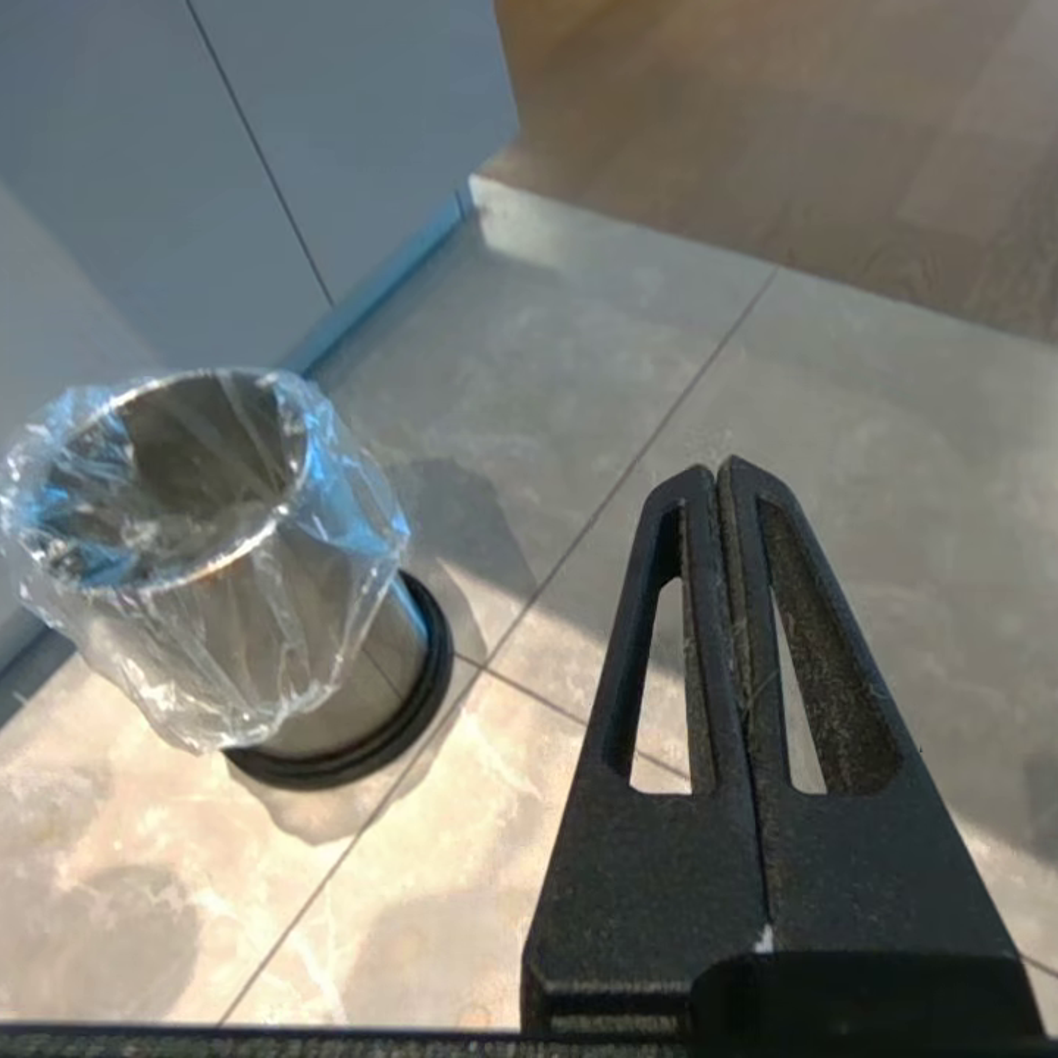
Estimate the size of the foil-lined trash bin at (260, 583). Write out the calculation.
Real span ≈ 37.1 cm
Opposite edges: (63, 394), (418, 734)
Span in the image = √((418 - 63)² + (734 - 394)²) = 492 px
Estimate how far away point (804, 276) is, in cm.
107.4
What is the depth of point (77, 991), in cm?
71.8
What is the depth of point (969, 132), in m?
1.19
